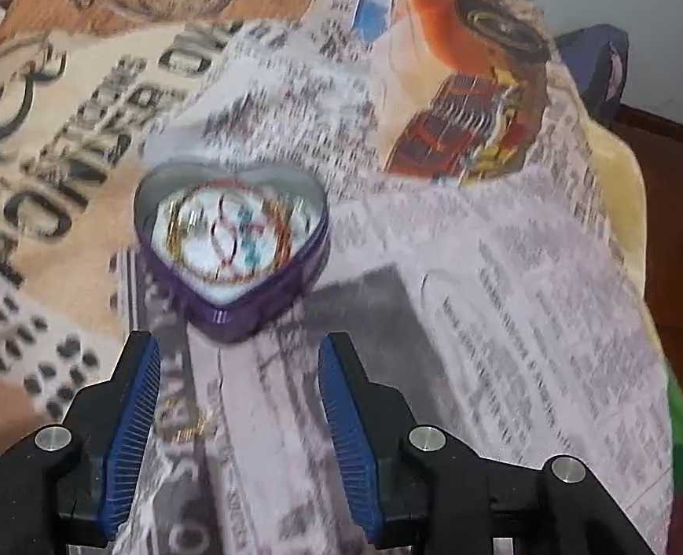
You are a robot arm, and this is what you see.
Q: Tell which is farther away: the point at [464, 28] or the point at [31, 426].
A: The farther one is the point at [464, 28].
Q: Tell which is farther away: the point at [340, 61] or the point at [585, 174].
A: The farther one is the point at [340, 61].
Q: Tell which is farther away: the point at [551, 9] or the point at [274, 175].
A: The farther one is the point at [551, 9].
Q: Find the depth of the point at [203, 183].
A: Approximately 24.9 cm.
